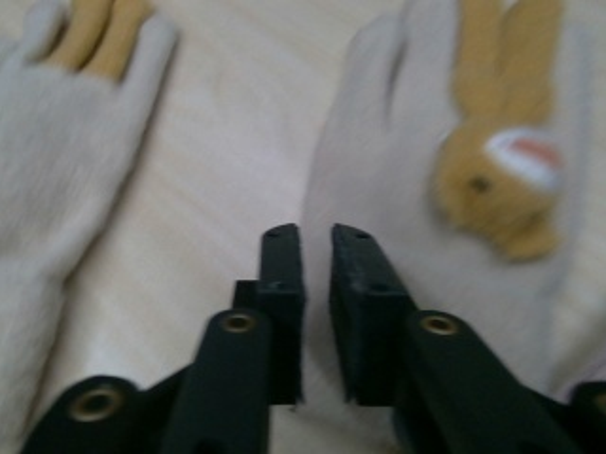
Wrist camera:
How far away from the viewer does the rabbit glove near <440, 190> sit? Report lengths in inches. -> 5.3
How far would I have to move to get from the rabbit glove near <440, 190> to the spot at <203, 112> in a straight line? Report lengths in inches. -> 4.0
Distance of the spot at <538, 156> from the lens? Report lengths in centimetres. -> 13.3
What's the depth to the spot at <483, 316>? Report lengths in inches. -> 4.6
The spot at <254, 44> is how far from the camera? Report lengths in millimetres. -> 190
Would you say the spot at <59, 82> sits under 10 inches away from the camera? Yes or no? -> Yes.
